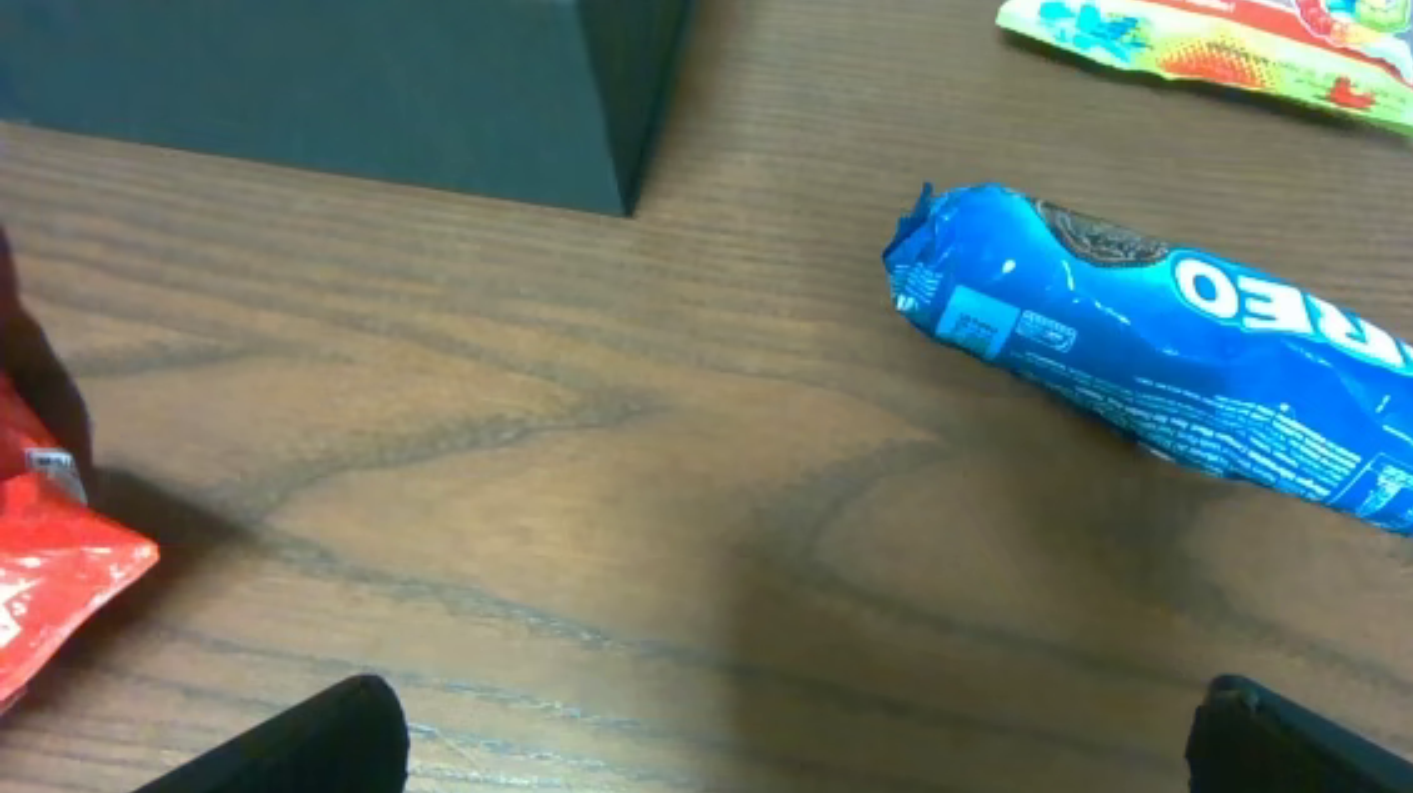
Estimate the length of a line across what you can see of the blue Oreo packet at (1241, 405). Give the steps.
Real span ≈ 4.9 cm
Edges: (1219, 474), (1282, 284)
Span in the image = √((1282 - 1219)² + (474 - 284)²) = 200 px
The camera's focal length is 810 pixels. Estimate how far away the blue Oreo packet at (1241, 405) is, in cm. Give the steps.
Distance from the camera = focal length × real span / span in the image = 810 × 4.9 / 200 = 19.8 cm
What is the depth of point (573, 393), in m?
0.222
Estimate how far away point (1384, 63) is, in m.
0.253
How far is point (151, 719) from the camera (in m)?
0.187
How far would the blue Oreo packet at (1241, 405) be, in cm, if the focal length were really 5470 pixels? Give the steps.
Distance from the camera = focal length × real span / span in the image = 5470 × 4.9 / 200 = 134.0 cm
